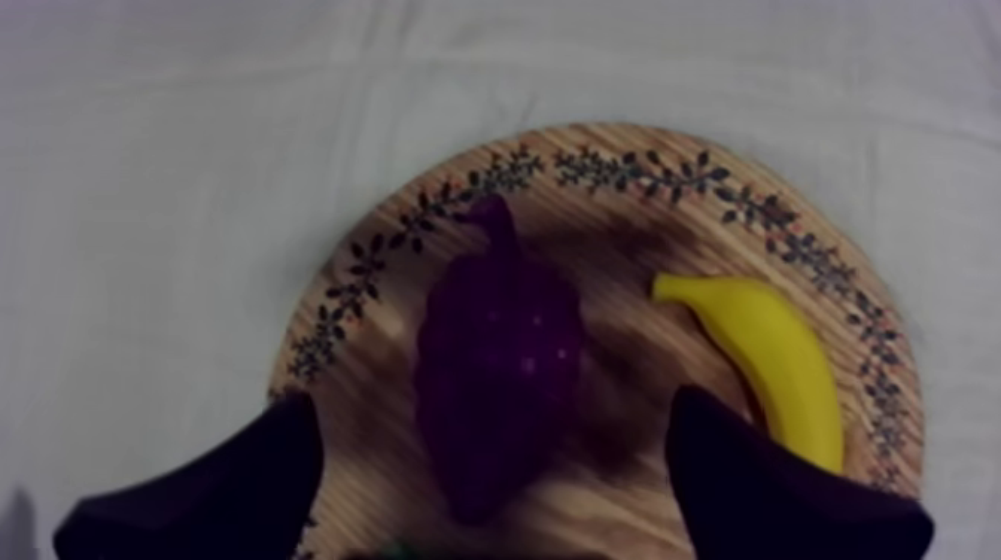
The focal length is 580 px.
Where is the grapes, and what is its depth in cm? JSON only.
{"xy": [499, 365], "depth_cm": 20.5}
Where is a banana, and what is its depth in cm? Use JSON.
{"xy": [776, 365], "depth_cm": 21.2}
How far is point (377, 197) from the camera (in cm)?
28.2
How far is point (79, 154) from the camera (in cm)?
32.2
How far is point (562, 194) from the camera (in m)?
0.261
